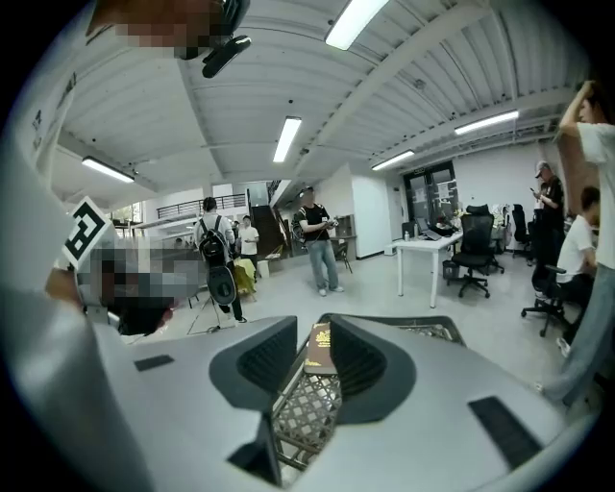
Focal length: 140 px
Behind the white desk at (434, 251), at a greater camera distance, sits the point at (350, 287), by 107 centimeters.
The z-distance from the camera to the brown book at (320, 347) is 44 centimeters.
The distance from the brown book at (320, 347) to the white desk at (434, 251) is 156 centimeters.
